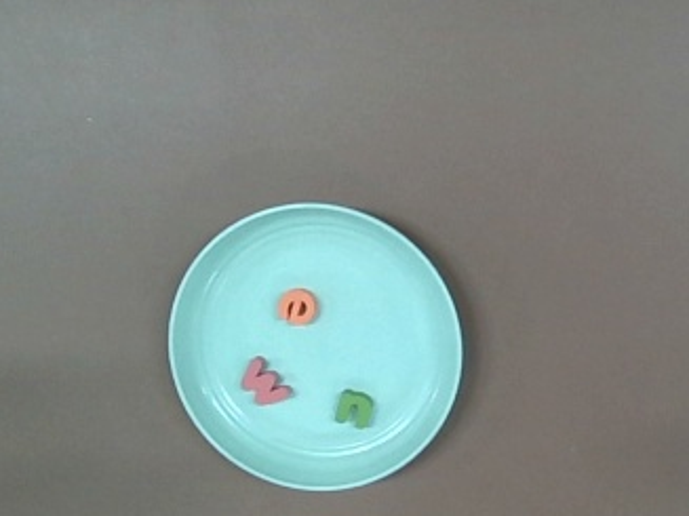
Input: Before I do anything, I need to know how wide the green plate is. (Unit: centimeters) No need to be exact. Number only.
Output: 20
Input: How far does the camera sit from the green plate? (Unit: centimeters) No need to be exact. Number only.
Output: 57
